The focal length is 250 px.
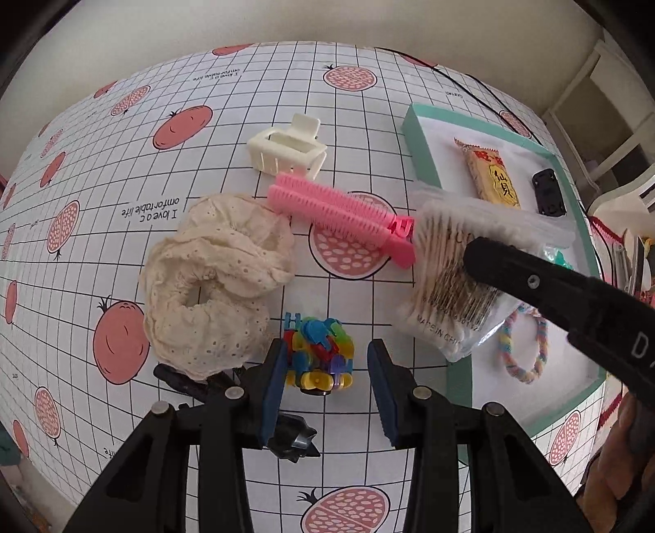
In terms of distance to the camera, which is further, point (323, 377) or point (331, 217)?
point (331, 217)

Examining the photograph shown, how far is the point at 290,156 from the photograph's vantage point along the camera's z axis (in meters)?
0.153

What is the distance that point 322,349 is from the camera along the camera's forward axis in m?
0.122

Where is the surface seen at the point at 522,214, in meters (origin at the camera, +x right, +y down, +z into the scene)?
(0.095, -0.033, 0.091)

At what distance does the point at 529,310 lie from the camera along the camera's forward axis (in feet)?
0.515

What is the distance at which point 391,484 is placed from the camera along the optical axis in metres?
0.132

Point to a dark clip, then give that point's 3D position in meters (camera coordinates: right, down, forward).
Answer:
(187, 383), at (-0.082, 0.060, 0.123)

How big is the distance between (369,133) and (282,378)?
0.212m

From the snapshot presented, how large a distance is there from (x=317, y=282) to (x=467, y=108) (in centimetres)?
30.5

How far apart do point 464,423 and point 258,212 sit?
0.155m

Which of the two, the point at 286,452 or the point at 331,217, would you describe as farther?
the point at 331,217

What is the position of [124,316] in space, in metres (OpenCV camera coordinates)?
(-0.156, 0.026, 0.147)

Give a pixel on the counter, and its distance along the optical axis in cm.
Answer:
(123, 172), 17.7 cm

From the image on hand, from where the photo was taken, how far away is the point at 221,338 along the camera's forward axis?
0.117 m

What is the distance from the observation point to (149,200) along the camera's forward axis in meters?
0.171

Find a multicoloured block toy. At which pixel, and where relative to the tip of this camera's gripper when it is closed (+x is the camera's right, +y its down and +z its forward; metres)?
(321, 353), offset (-0.002, 0.000, -0.009)

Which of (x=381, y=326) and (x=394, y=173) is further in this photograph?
(x=394, y=173)

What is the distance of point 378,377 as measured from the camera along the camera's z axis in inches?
3.86

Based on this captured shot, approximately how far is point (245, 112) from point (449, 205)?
0.213m

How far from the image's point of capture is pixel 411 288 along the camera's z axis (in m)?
0.168
